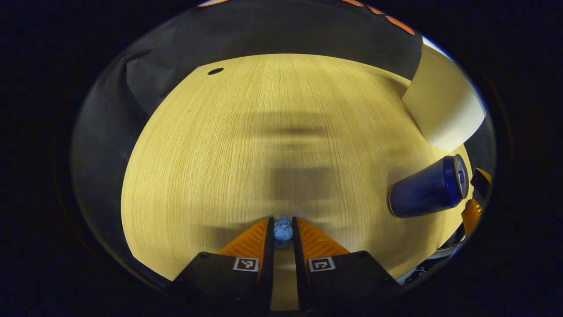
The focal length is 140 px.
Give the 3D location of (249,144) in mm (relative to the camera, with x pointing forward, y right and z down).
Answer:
(203, -46, -28)

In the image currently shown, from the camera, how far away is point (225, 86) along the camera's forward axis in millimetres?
291

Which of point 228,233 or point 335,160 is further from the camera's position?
point 335,160

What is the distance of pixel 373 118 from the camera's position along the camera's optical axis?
9.35 inches

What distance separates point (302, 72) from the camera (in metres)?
0.319

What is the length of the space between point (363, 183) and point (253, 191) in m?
0.152

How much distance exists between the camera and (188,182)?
0.174 m

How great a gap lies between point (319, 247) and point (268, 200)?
9.3cm

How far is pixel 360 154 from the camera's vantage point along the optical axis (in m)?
0.195

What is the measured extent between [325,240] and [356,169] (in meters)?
0.129

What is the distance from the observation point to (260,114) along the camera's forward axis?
234 millimetres

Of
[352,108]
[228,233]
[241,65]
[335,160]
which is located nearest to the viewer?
[228,233]

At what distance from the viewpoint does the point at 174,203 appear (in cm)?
15.9

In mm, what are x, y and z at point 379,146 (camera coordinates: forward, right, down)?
(203, 173, -29)

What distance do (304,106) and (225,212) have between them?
0.789 ft

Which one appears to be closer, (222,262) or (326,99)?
(222,262)

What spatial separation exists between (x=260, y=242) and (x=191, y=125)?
0.846 feet

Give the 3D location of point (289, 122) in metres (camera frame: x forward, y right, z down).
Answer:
(0.224, 0.014, -0.072)

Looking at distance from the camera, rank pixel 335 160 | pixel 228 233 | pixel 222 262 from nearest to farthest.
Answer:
1. pixel 222 262
2. pixel 228 233
3. pixel 335 160

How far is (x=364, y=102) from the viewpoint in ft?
0.861

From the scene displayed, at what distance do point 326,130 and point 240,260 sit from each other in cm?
22.1

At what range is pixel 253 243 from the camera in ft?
0.306

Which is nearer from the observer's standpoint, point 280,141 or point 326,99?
point 280,141
